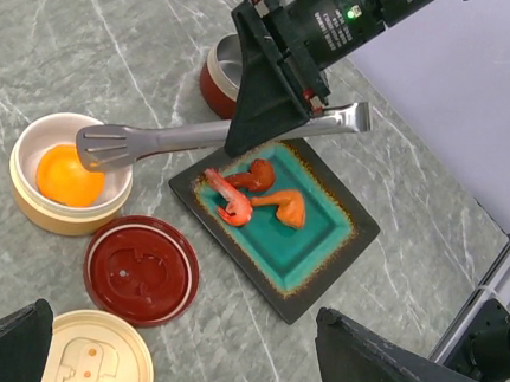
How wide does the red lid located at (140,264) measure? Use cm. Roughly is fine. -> 12 centimeters
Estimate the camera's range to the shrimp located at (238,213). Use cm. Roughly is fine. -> 53 centimeters
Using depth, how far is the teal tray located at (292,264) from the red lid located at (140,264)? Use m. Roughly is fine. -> 0.18 meters
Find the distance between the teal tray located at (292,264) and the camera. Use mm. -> 543 millimeters
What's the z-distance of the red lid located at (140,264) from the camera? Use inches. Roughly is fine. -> 19 inches
